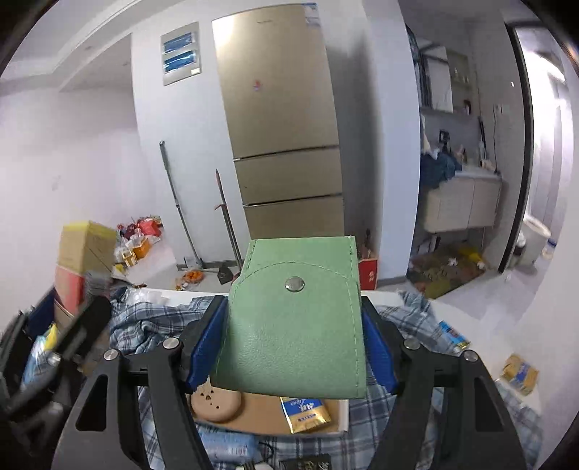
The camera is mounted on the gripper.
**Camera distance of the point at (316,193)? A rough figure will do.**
111 centimeters.

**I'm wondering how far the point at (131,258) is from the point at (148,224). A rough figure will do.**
56 centimeters.

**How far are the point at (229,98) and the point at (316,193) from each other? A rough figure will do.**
66 centimeters.

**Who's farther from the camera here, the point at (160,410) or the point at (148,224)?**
The point at (148,224).

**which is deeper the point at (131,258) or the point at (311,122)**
The point at (131,258).

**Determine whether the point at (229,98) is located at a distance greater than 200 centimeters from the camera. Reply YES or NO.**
NO.

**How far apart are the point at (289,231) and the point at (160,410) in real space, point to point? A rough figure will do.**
118 centimeters.

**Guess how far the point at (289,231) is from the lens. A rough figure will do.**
122 centimeters.

